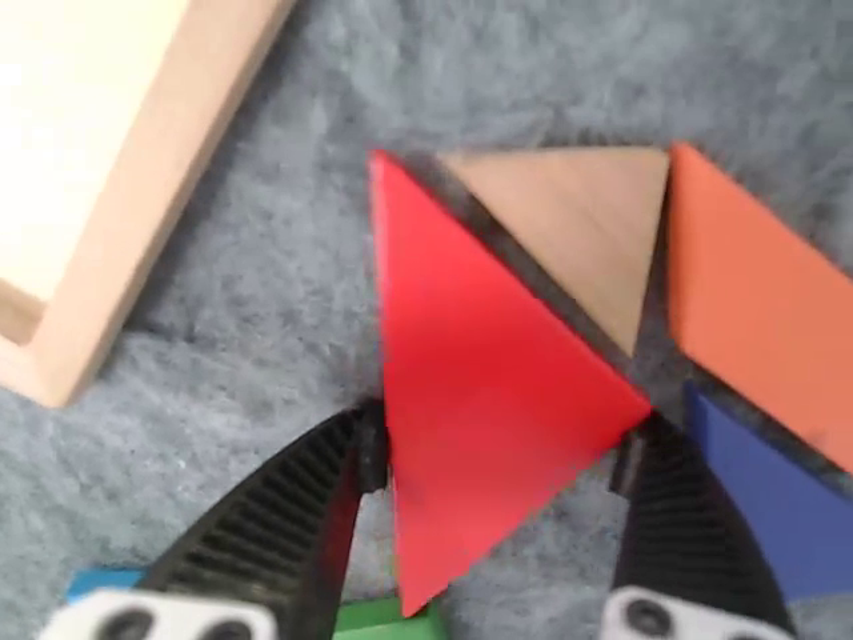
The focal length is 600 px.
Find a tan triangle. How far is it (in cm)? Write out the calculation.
Position in the image: (581, 207)
Edges: (533, 257), (646, 148)
Span in the image = √((646 - 533)² + (257 - 148)²) = 157 px
True span ≈ 2.3 cm
Depth = focal length × true span / span in the image = 600 × 2.3 / 157 = 8.8 cm
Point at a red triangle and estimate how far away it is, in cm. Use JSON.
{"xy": [501, 406], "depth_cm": 10.7}
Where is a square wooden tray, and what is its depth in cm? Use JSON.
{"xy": [123, 92], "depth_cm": 9.3}
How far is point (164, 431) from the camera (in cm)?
12.0
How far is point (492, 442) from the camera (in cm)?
11.0
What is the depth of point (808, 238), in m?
0.100
